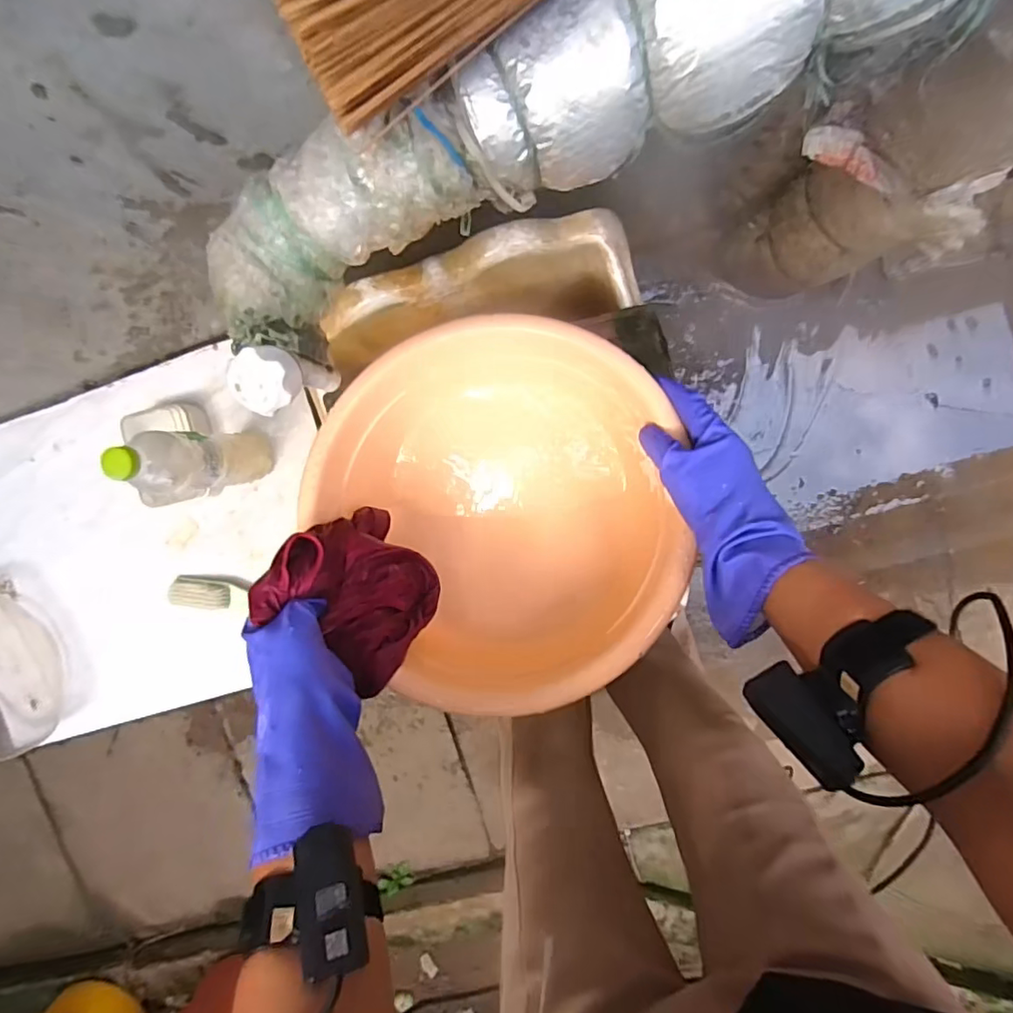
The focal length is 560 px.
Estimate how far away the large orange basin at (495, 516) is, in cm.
57.9
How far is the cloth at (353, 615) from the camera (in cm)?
50.3
